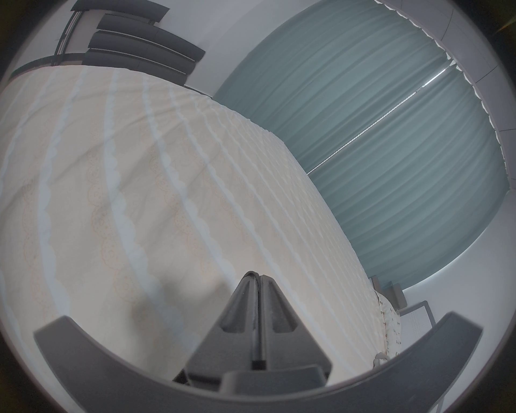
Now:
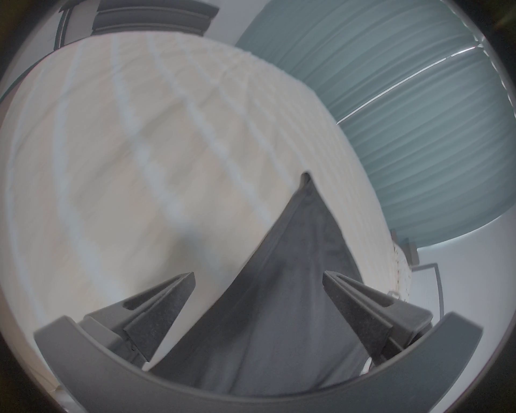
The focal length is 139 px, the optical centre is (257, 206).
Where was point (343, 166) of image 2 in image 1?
[309, 232]
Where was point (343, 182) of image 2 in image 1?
[306, 262]
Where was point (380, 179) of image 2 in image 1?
[355, 227]
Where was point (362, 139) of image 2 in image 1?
[334, 189]
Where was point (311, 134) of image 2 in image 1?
[260, 199]
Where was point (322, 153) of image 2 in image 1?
[273, 227]
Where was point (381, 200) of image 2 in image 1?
[358, 248]
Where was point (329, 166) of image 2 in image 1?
[282, 246]
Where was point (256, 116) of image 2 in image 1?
[142, 188]
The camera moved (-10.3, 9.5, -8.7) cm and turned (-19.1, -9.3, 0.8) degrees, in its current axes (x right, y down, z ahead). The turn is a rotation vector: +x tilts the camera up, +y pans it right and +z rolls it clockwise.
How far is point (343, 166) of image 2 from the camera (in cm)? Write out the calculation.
Same point in image 1: (309, 232)
Lens distortion: too large to triangulate
Depth by eye ~ 45.7 cm
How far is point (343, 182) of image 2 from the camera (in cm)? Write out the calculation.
Same point in image 1: (306, 262)
Lens distortion: too large to triangulate
Depth by eye ~ 38.0 cm
